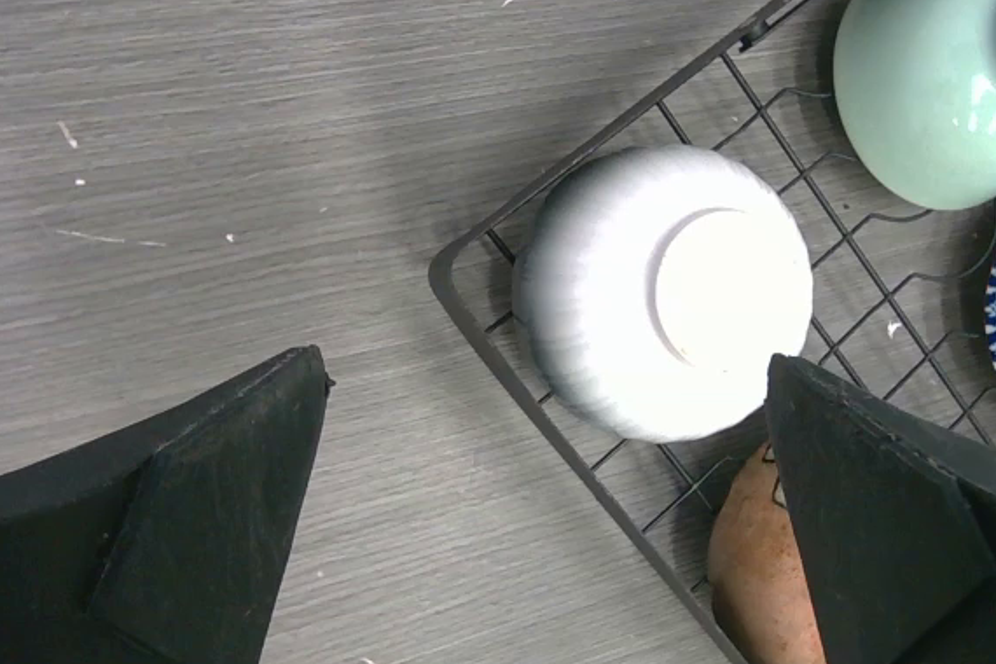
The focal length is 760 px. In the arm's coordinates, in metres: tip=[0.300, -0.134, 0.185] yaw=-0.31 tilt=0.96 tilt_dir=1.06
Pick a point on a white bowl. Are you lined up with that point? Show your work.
White bowl: at (661, 271)
Going straight down, the gripper lands at: (433, 339)
Offset right in the image: about 0.062 m
Offset up in the image: about 0.024 m
Image right, in the arm's axes = (cos(yaw), sin(yaw)) = (cos(-0.31), sin(-0.31)) = (0.952, -0.305)
Image up, in the arm's axes = (-sin(yaw), cos(yaw)) = (0.305, 0.952)
Move = offset right * image right + offset up * image up = 0.062 * (0.952, -0.305) + 0.024 * (0.305, 0.952) = (0.066, 0.004) m
Goal = tip + move = (0.300, -0.134) + (0.066, 0.004) = (0.366, -0.130) m
Distance to move = sqrt(0.066^2 + 0.004^2) = 0.066 m
Lined up (within 0.02 m)? 0.066 >= 0.02, so no
